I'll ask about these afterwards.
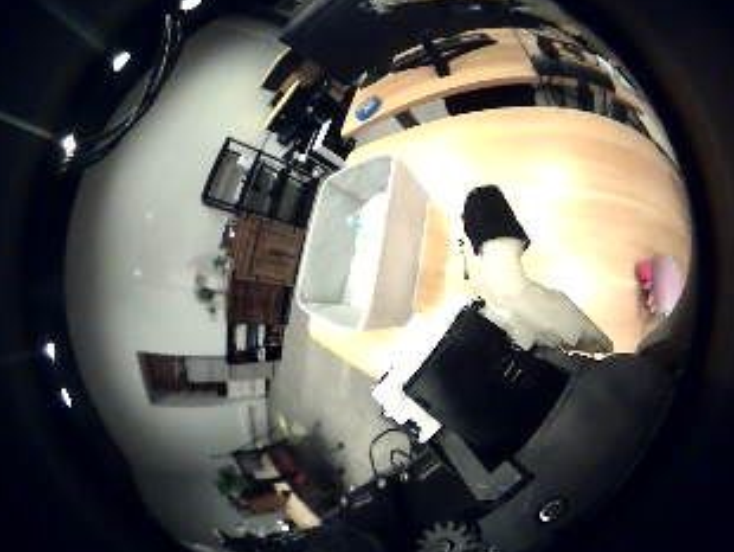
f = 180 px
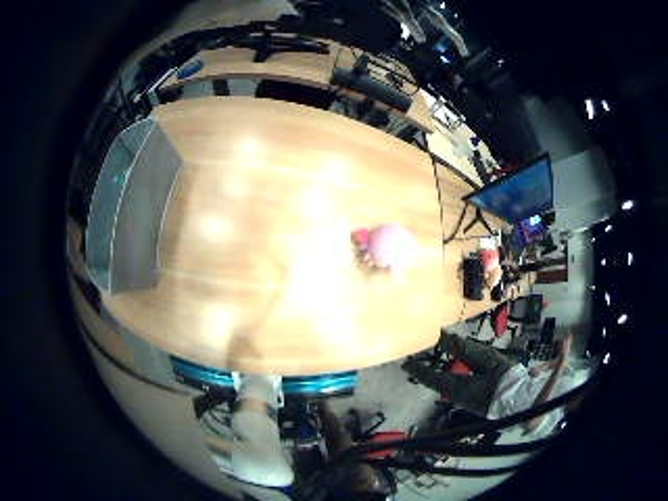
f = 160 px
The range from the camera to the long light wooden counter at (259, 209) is 0.32 metres.
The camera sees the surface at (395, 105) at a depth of 0.45 metres.
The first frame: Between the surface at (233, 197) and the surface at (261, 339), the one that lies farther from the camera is the surface at (261, 339).
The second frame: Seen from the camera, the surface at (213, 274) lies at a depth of 0.26 metres.
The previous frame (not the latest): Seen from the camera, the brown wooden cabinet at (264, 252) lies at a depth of 2.06 metres.
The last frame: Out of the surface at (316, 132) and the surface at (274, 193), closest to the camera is the surface at (274, 193).
